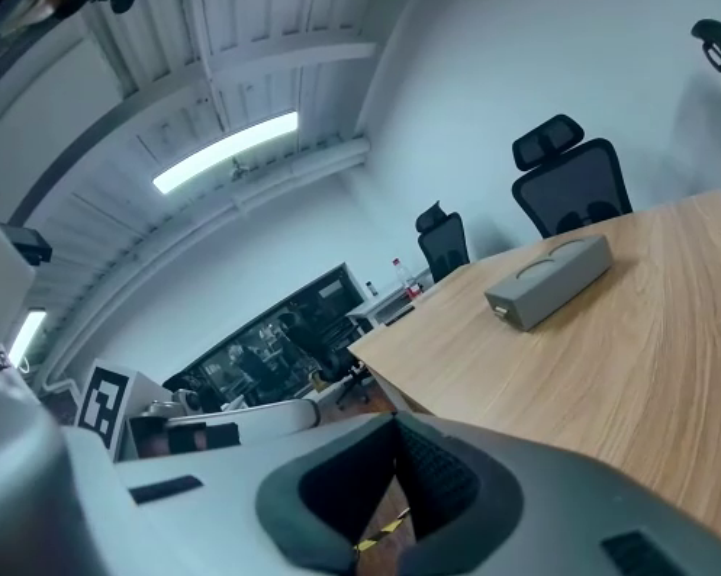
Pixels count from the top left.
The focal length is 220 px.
Operator: Checking: how far is pixel 354,296 from my camera right now?
Robot: 10.1 ft.
Operator: What distance is there between the box at 550,279 and pixel 401,216? Don't guess: give 'skip' if it isn't shown.
Robot: 8.5 ft.
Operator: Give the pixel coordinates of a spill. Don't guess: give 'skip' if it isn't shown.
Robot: skip
